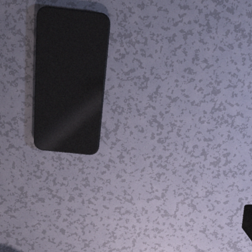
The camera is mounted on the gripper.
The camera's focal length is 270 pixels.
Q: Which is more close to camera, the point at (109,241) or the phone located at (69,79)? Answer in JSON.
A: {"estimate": "phone located at (69,79)"}
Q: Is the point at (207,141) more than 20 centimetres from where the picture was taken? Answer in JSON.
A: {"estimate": true}
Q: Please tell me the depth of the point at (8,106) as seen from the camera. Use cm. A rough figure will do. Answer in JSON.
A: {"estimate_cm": 31}
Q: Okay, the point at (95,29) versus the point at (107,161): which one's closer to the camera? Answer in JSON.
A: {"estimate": "point at (95,29)"}
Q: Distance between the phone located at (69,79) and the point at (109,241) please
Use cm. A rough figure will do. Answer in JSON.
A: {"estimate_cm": 22}
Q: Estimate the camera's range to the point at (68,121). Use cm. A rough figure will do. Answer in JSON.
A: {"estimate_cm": 31}
